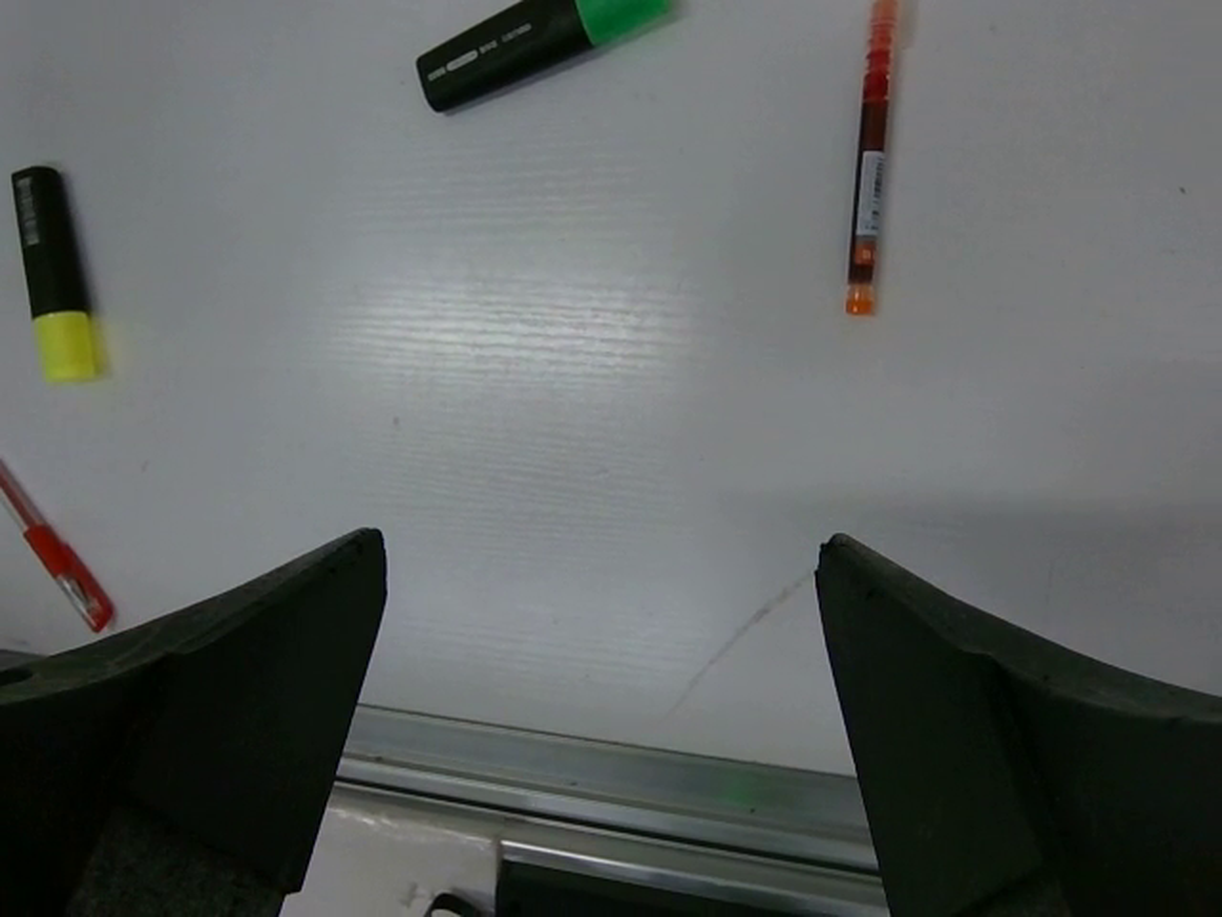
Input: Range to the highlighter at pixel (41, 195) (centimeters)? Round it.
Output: 36 centimeters
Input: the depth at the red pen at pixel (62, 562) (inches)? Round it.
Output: 15 inches
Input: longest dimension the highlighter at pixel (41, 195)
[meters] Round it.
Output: 0.10 meters
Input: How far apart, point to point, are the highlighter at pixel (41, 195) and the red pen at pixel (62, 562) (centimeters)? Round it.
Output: 19 centimeters
